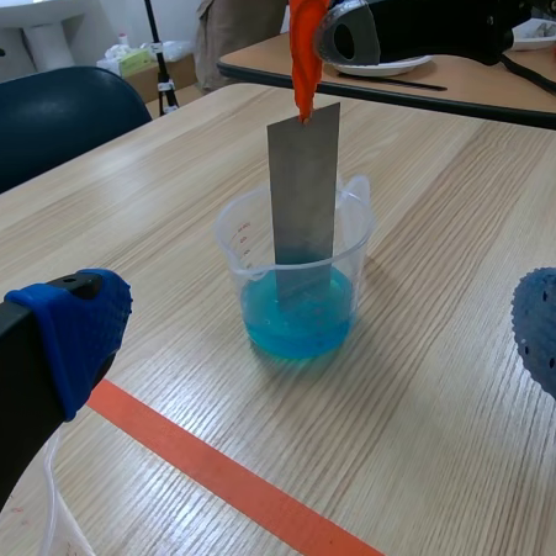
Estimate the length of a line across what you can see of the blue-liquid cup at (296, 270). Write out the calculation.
True size ≈ 7.7 cm
Edge pixels: (233, 277), (363, 264)
Size in the image = √((363 − 233)² + (277 − 264)²) = 131 px
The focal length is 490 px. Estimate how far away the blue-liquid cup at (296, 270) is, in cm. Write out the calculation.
Distance from the camera = focal length × true size ÷ size in the image = 490 × 7.7 ÷ 131 = 28.8 cm
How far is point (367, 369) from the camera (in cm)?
30.3
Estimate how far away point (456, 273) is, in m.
0.370
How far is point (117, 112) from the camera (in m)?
0.665
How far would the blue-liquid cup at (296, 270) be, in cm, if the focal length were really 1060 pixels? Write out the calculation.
Distance from the camera = focal length × true size ÷ size in the image = 1060 × 7.7 ÷ 131 = 62.3 cm
